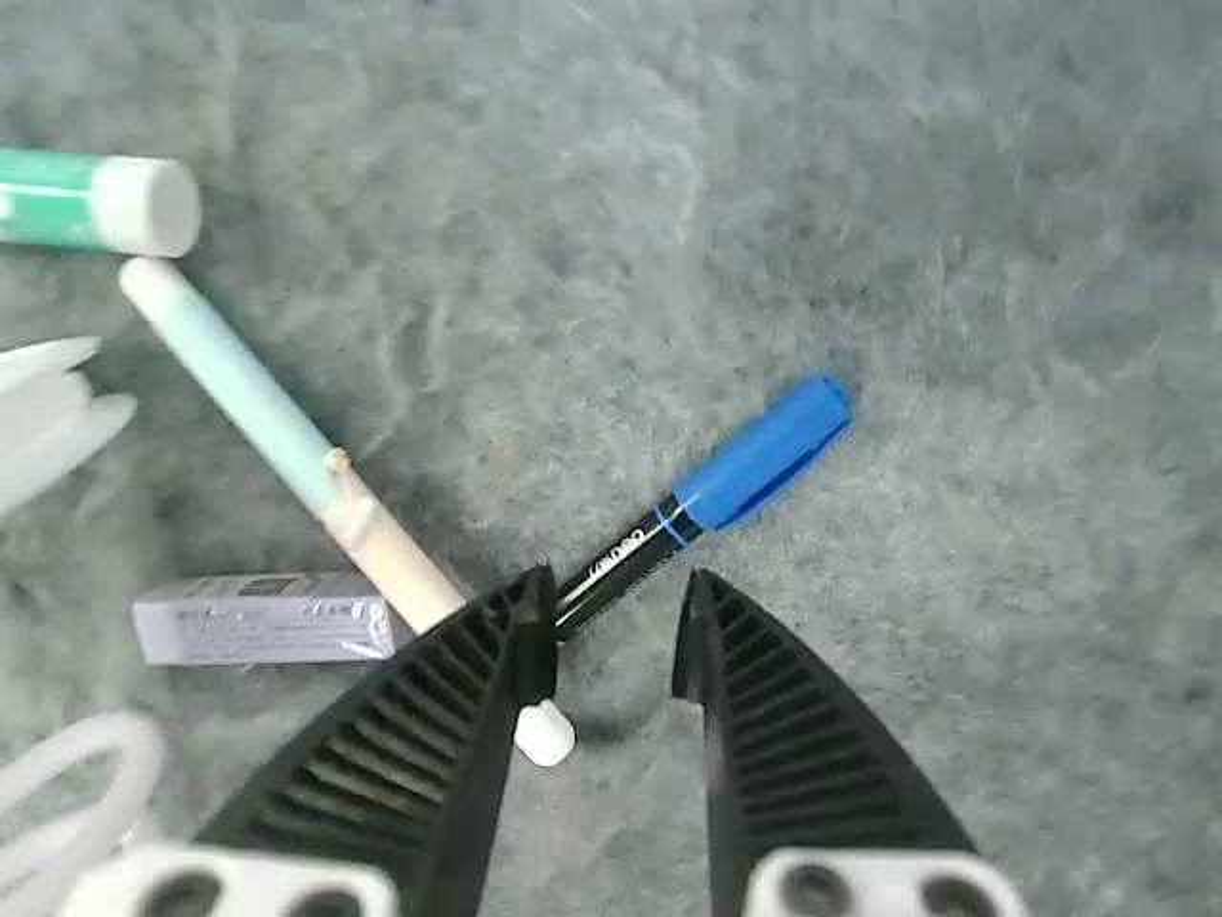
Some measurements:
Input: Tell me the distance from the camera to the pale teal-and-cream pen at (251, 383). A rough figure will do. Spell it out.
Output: Nineteen centimetres
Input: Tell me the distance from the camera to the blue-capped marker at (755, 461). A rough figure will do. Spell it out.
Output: Eighteen centimetres
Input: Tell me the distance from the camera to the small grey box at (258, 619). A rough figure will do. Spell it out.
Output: Nineteen centimetres
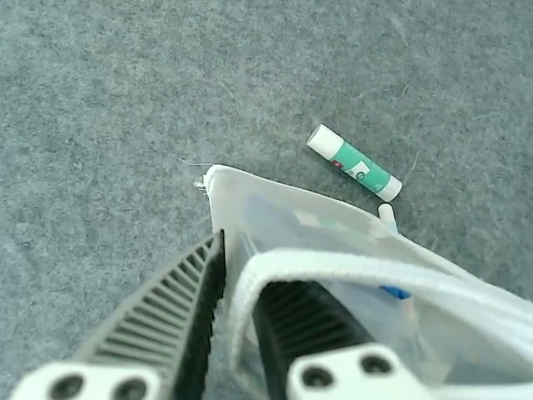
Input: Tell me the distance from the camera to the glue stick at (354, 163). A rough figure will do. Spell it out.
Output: Twenty-seven centimetres
